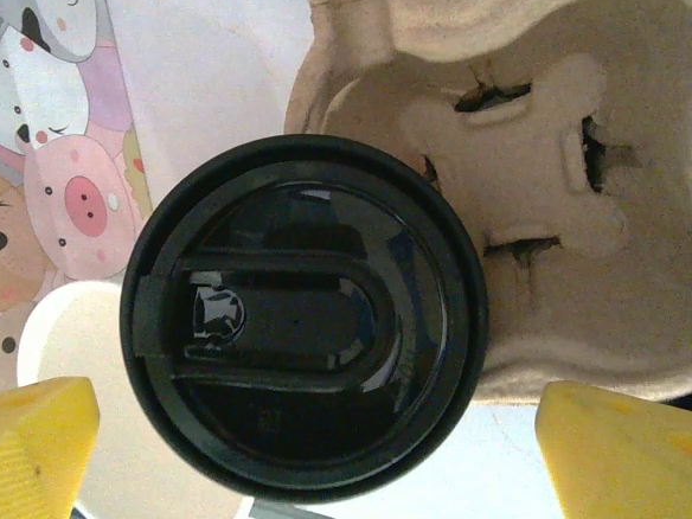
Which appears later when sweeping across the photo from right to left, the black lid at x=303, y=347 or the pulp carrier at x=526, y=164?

The black lid

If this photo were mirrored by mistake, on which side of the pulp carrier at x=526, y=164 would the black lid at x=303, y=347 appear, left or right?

Right

